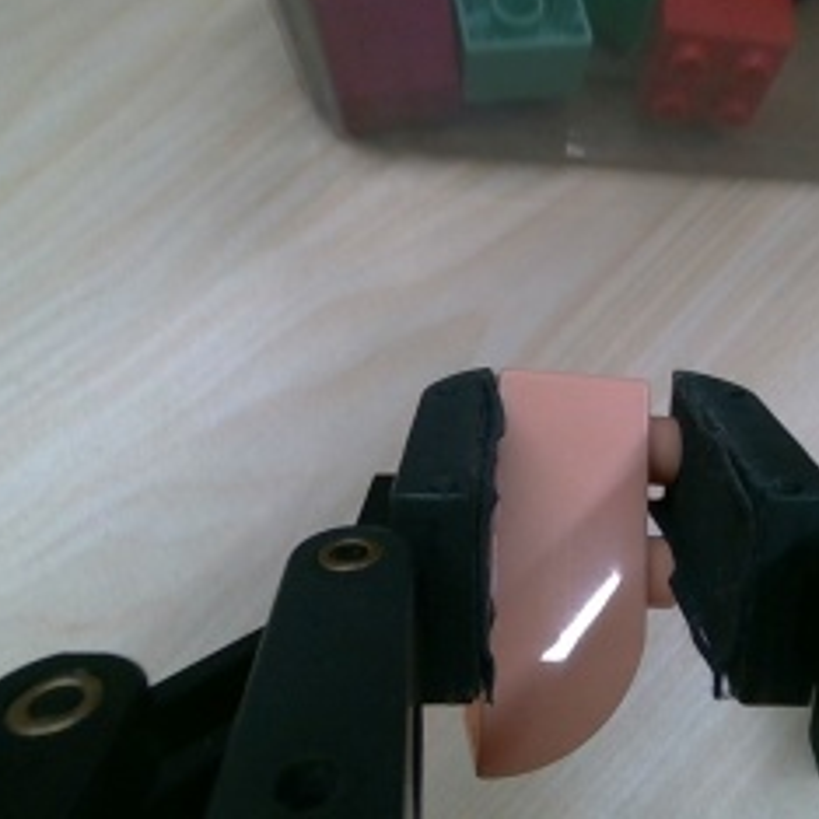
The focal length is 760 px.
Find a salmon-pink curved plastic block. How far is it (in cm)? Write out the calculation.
Pixel: (572, 446)
Endpoints: (548, 760), (584, 380)
Size in the image = sqrt((584 - 548)^2 + (760 - 380)^2) = 382 px
Physical size ≈ 5.0 cm
Depth = focal length * physical size / size in the image = 760 * 5.0 / 382 = 9.9 cm
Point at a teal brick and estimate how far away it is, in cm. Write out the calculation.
Pixel: (519, 15)
Endpoints: (463, 42), (589, 33)
Size in the image = sqrt((589 - 463)^2 + (42 - 33)^2) = 126 px
Physical size ≈ 2.7 cm
Depth = focal length * physical size / size in the image = 760 * 2.7 / 126 = 16.3 cm
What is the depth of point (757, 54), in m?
0.16
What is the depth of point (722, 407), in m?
0.10
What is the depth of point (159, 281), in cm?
18.5
